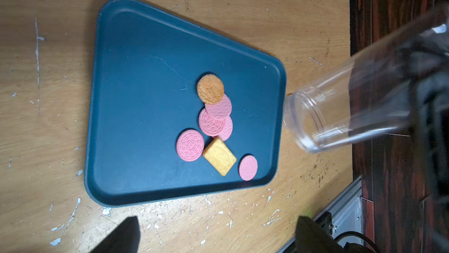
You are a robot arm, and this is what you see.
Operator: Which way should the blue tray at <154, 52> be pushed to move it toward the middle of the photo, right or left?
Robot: right
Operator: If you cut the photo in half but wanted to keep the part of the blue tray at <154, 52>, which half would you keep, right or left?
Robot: left
